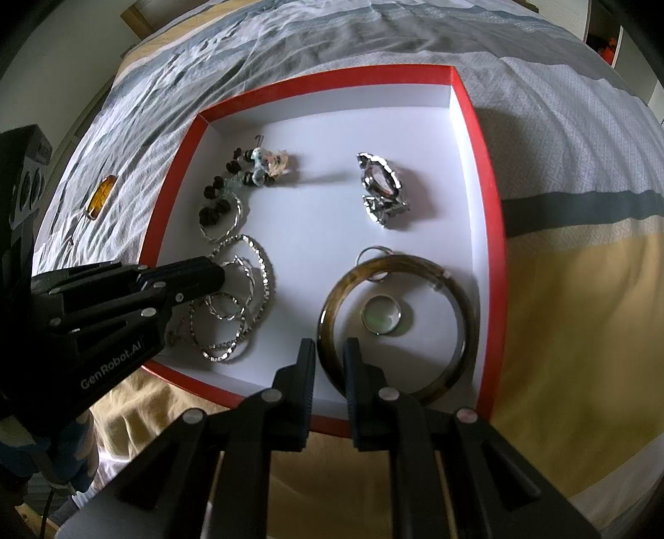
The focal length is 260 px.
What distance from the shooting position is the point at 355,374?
0.088 m

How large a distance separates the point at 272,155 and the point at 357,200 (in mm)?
73

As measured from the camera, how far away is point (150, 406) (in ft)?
0.437

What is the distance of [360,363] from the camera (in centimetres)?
9.6

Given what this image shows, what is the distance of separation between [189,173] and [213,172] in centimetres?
2.0

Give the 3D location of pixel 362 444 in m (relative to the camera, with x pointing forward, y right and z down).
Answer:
(0.063, 0.009, 0.051)

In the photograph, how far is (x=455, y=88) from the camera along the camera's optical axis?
0.390 ft

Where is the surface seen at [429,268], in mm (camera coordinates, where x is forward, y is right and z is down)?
(112, 45, -1)

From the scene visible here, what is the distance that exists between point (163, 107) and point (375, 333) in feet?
1.496

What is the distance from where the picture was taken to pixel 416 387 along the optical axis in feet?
0.361

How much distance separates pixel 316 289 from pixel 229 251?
2.66 inches

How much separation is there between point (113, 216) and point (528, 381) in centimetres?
40.7

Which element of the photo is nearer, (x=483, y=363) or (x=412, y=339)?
(x=483, y=363)

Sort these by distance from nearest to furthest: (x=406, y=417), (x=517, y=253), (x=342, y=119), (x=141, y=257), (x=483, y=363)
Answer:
1. (x=406, y=417)
2. (x=483, y=363)
3. (x=517, y=253)
4. (x=141, y=257)
5. (x=342, y=119)

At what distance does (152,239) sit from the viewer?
0.148 metres

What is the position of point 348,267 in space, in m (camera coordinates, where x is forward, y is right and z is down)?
(0.136, 0.009, -0.001)

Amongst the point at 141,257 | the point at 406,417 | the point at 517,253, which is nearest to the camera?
the point at 406,417

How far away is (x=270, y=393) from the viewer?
76 millimetres

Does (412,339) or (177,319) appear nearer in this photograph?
(412,339)

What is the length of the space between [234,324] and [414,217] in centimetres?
12.1

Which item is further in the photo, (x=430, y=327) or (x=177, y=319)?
(x=177, y=319)

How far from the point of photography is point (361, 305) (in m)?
0.129

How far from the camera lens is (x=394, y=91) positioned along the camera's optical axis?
0.144 meters
